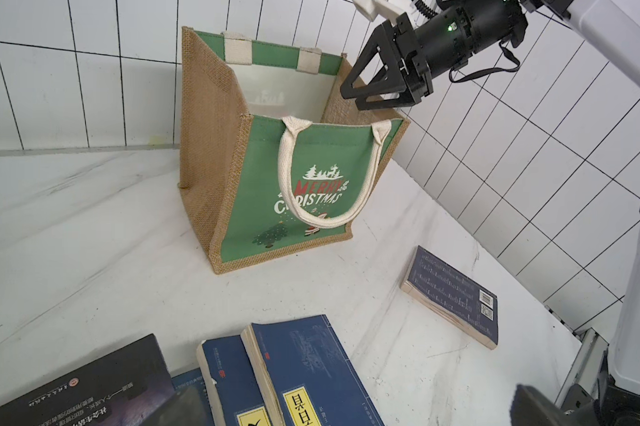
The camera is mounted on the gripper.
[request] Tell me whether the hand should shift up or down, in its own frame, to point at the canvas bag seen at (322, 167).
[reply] Down
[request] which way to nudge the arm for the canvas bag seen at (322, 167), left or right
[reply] Left
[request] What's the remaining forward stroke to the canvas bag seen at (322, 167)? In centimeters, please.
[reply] 32 cm
